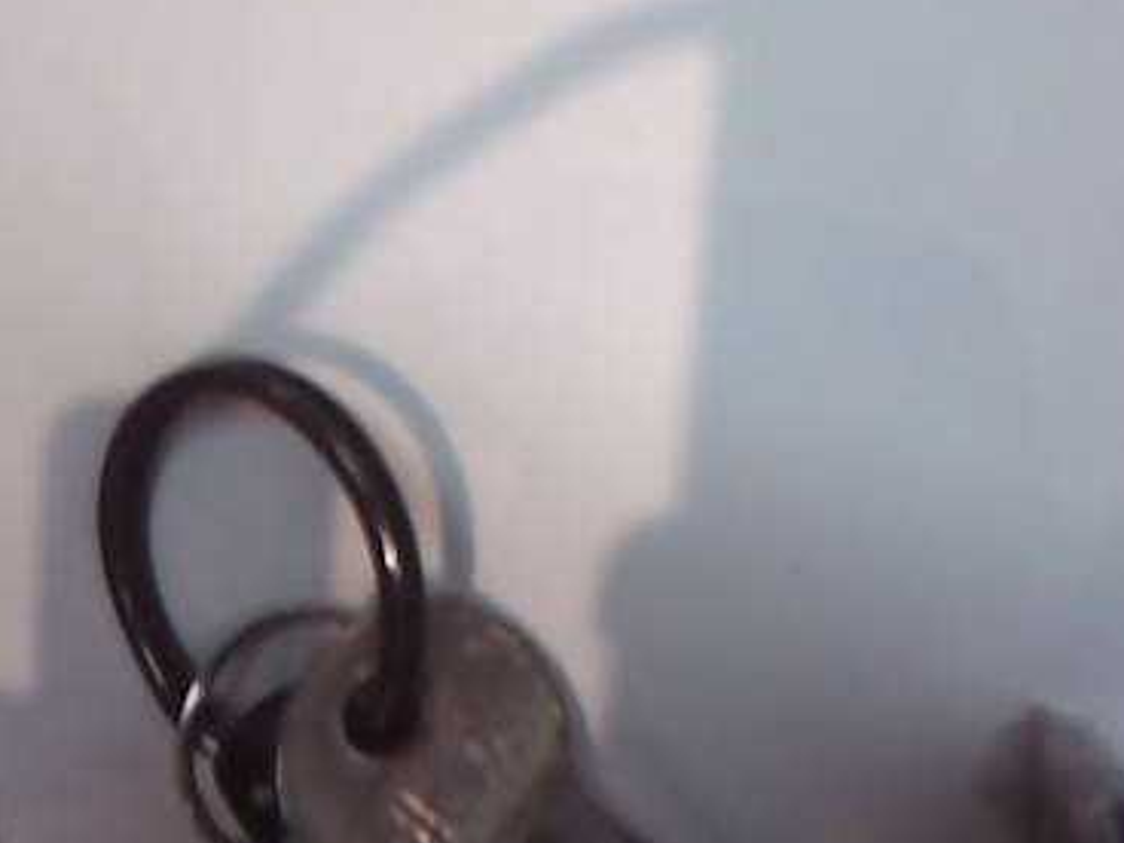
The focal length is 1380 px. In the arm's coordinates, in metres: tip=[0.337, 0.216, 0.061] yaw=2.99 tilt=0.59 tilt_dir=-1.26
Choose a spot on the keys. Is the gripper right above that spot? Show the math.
Keys: pixel (371, 731)
Spot straight below the gripper: (596, 711)
Gap right in the image ≈ -0.016 m
Gap up in the image ≈ 0.000 m
Image right, in the arm's axes = (cos(yaw), sin(yaw)) = (cos(2.99), sin(2.99)) = (-0.989, 0.151)
Image up, in the arm's axes = (-sin(yaw), cos(yaw)) = (-0.151, -0.989)
Move = gap right × image right + gap up × image up = -0.016 × (-0.989, 0.151) + 0.000 × (-0.151, -0.989) = (0.016, -0.002) m
Target = tip + move = (0.337, 0.216) + (0.016, -0.002) = (0.353, 0.214) m
Length of the move = √(0.016² + (-0.002)²) = 0.016 m
Lined up (within 0.02 m)? 0.016 < 0.02, so yes
